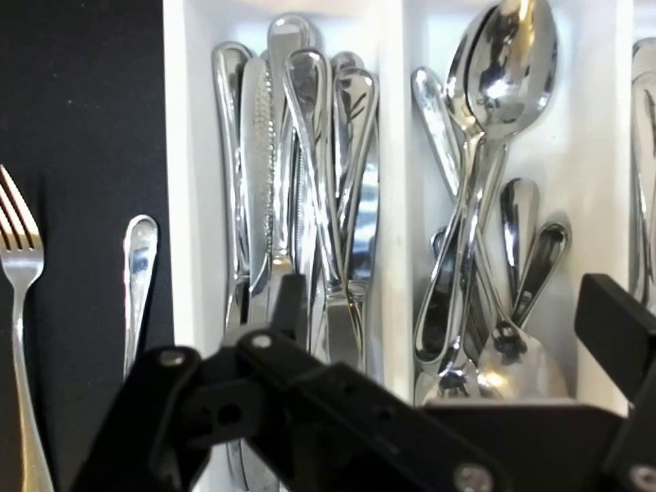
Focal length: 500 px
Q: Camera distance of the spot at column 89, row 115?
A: 27.2 cm
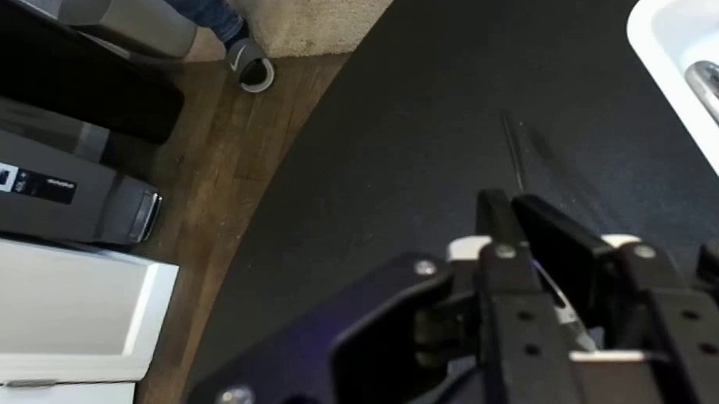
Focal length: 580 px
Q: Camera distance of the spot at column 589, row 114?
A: 28.0 cm
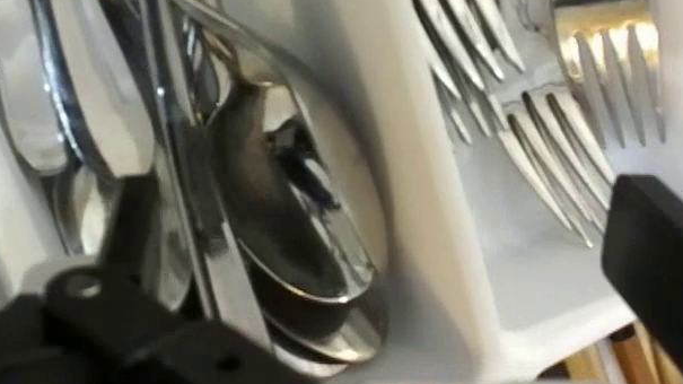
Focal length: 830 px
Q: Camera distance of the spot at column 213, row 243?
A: 19.8 cm
